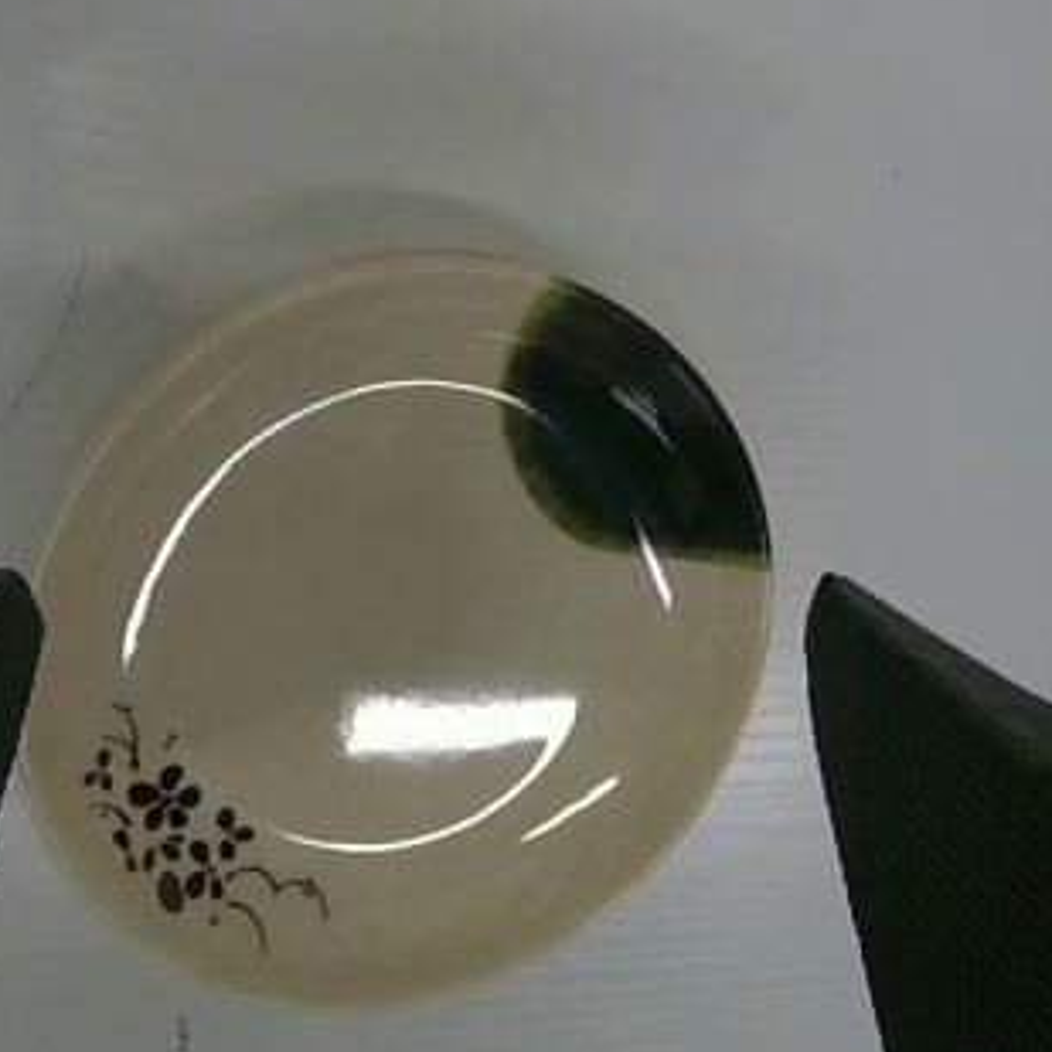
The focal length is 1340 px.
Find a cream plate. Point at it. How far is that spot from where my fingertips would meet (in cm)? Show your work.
Where the fingertips would meet: pixel (411, 598), depth ≈ 14.9 cm
Cream plate: pixel (403, 587), depth ≈ 26.0 cm
Forward = object depth - fingertip depth = 26.0 - 14.9 = 11.1 cm
Right of the fingertips ≈ -0.6 cm
Down from the fingertips ≈ 1.0 cm
Distance = √(forward² + right² + down²) = √(11.1² + (-0.6)² + 1.0²) = 11.2 cm
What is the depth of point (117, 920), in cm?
24.4
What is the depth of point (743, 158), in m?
0.268
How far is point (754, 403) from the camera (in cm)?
28.3
